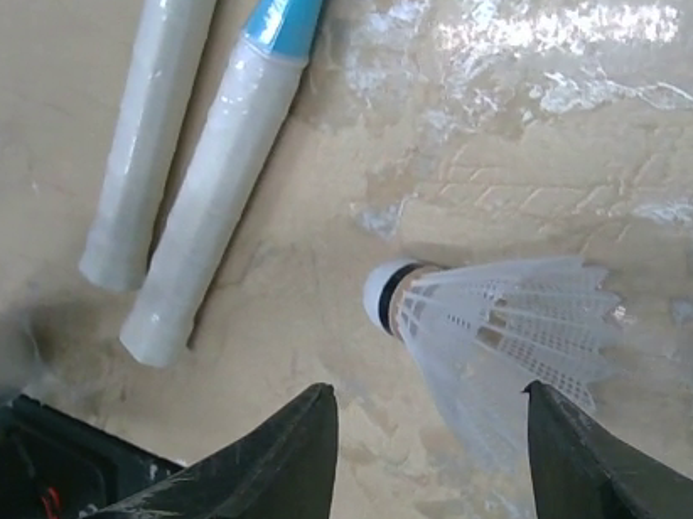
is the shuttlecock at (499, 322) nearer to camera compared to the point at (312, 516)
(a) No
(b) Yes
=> a
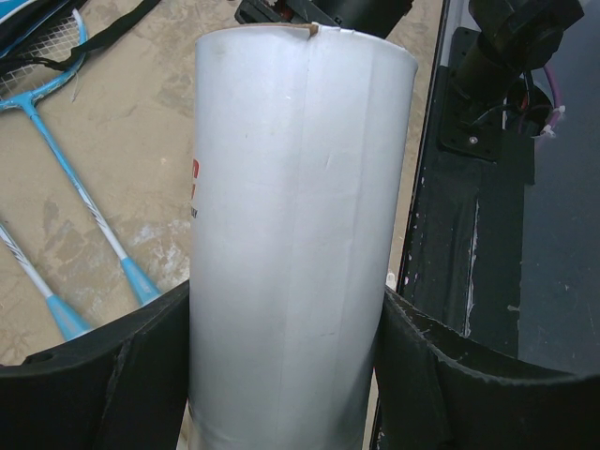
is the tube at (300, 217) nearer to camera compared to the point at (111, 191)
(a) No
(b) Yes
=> b
